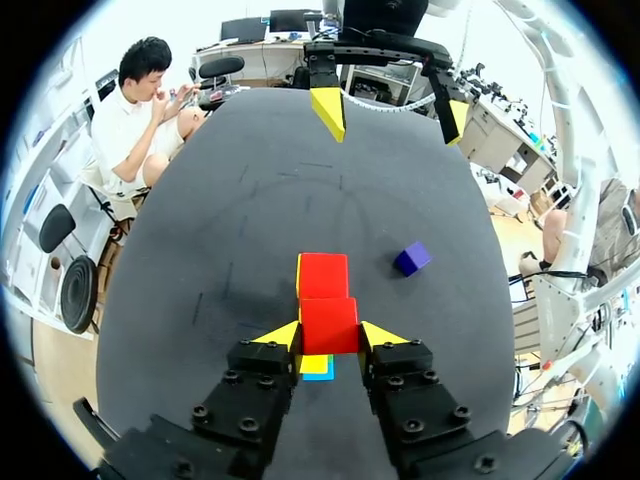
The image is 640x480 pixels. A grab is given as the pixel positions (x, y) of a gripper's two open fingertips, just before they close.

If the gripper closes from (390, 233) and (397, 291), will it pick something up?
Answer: No

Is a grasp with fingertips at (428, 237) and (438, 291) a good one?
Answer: No

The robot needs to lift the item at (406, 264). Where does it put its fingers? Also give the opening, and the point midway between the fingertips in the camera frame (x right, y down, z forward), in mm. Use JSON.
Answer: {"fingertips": [[397, 240], [422, 284]], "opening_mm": 71, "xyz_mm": [110, 24, 273]}

